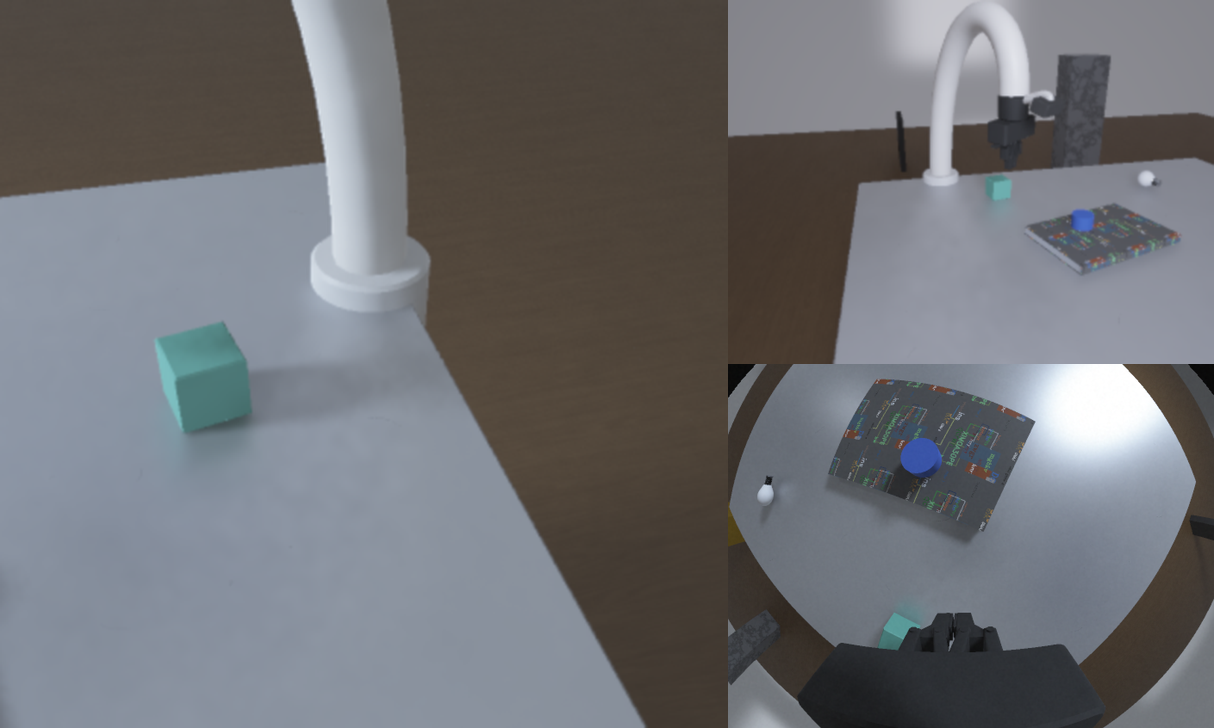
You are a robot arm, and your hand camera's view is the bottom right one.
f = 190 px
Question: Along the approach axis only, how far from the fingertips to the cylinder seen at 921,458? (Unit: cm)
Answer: Roughly 6.9 cm.

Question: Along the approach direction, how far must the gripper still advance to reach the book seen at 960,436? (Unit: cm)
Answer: Roughly 9.2 cm.

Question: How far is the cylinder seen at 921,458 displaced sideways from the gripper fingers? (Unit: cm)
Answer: Left 3.6 cm.

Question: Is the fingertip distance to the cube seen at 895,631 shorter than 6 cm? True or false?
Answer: False.

